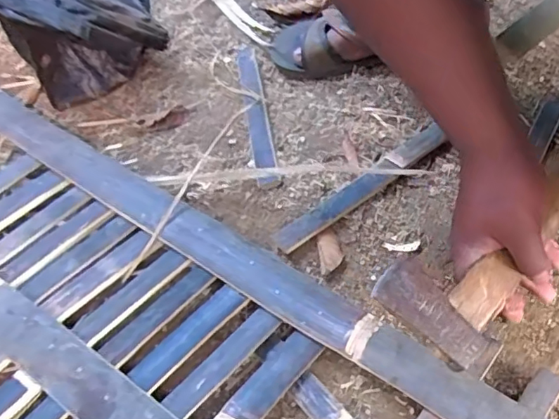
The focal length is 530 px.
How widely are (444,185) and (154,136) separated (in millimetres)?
339

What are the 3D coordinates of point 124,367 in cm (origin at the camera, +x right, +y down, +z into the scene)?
(-12.0, 13.1, 46.0)

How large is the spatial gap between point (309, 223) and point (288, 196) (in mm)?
53

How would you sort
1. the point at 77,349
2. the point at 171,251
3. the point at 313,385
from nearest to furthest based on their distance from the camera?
1. the point at 313,385
2. the point at 77,349
3. the point at 171,251

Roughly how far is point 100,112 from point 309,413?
1.564 ft

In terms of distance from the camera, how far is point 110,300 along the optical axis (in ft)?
1.661

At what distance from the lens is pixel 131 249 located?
0.539m

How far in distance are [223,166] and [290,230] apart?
13.7 centimetres

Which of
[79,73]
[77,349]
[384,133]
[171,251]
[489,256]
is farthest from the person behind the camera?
[79,73]

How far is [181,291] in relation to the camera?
19.55 inches

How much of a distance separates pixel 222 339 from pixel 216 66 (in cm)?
38.2

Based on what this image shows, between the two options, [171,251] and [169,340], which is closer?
[169,340]

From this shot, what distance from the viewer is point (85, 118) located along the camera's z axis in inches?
28.59

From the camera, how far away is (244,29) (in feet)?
2.586

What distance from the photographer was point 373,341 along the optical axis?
0.410 m

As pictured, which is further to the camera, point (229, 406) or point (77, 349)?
point (77, 349)

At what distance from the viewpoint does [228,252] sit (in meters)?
0.502

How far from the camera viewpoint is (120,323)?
1.615 feet

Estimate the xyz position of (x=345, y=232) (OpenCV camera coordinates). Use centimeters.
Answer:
(6.8, 2.4, 52.9)

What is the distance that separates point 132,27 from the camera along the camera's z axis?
702 millimetres

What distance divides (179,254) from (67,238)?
0.379 feet

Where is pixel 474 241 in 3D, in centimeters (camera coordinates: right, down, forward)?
(14.8, 2.3, 38.2)

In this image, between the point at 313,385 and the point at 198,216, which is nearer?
the point at 313,385
